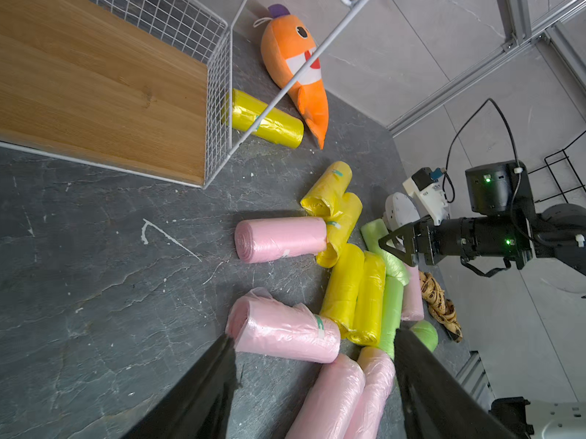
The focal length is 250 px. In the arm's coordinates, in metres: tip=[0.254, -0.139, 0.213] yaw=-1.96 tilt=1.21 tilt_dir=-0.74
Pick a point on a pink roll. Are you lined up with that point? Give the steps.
Pink roll: at (274, 238)
Where the gripper would land if lowered straight down: (165, 373)
Gap right in the image: about 0.069 m
Gap up in the image: about 0.131 m
Image right, in the arm's axes = (cos(yaw), sin(yaw)) = (cos(-1.96), sin(-1.96)) = (-0.379, -0.925)
Image up, in the arm's axes = (-sin(yaw), cos(yaw)) = (0.925, -0.379)
Move = gap right * image right + gap up * image up = 0.069 * (-0.379, -0.925) + 0.131 * (0.925, -0.379) = (0.095, -0.113) m
Target = tip + move = (0.254, -0.139) + (0.095, -0.113) = (0.349, -0.252) m
Length of the move = sqrt(0.095^2 + (-0.113)^2) = 0.148 m
Lined up (within 0.02 m)? 0.148 >= 0.02, so no
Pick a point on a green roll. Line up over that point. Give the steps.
Green roll: at (393, 287)
Where the gripper would land if lowered straight down: (165, 373)
Gap right in the image: about 0.329 m
Gap up in the image: about 0.132 m
Image right, in the arm's axes = (cos(yaw), sin(yaw)) = (cos(-1.96), sin(-1.96)) = (-0.379, -0.925)
Image up, in the arm's axes = (-sin(yaw), cos(yaw)) = (0.925, -0.379)
Move = gap right * image right + gap up * image up = 0.329 * (-0.379, -0.925) + 0.132 * (0.925, -0.379) = (-0.003, -0.354) m
Target = tip + move = (0.254, -0.139) + (-0.003, -0.354) = (0.251, -0.493) m
Length of the move = sqrt((-0.003)^2 + (-0.354)^2) = 0.354 m
Lined up before moving (within 0.02 m)? 0.354 >= 0.02, so no
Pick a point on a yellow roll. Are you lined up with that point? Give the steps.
Yellow roll: at (347, 273)
Where the gripper would land if lowered straight down: (165, 373)
Gap right in the image: about 0.205 m
Gap up in the image: about 0.125 m
Image right, in the arm's axes = (cos(yaw), sin(yaw)) = (cos(-1.96), sin(-1.96)) = (-0.379, -0.925)
Image up, in the arm's axes = (-sin(yaw), cos(yaw)) = (0.925, -0.379)
Move = gap right * image right + gap up * image up = 0.205 * (-0.379, -0.925) + 0.125 * (0.925, -0.379) = (0.038, -0.237) m
Target = tip + move = (0.254, -0.139) + (0.038, -0.237) = (0.292, -0.376) m
Length of the move = sqrt(0.038^2 + (-0.237)^2) = 0.240 m
Lined up (within 0.02 m)? 0.240 >= 0.02, so no
